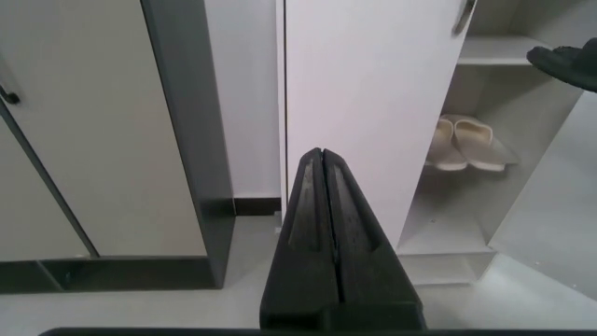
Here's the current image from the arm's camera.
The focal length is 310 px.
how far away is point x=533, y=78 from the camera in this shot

Approx. 23.1in.

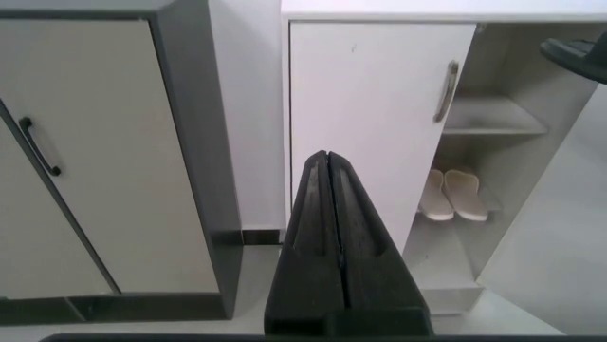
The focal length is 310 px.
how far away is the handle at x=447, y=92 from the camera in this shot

Approx. 17.8in.

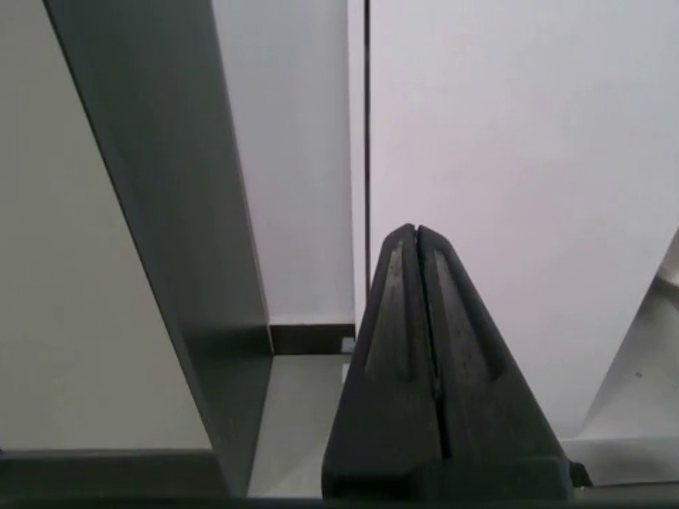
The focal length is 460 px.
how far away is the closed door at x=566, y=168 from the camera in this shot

Approx. 12.4in.

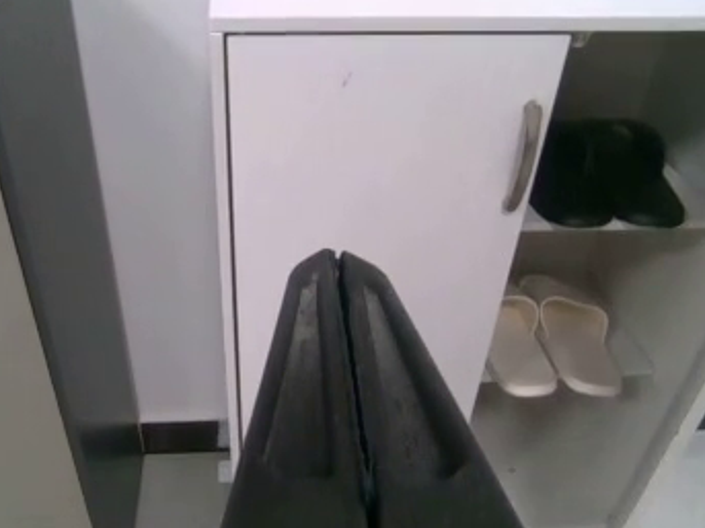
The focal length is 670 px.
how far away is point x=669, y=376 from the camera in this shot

Approx. 30.2in.

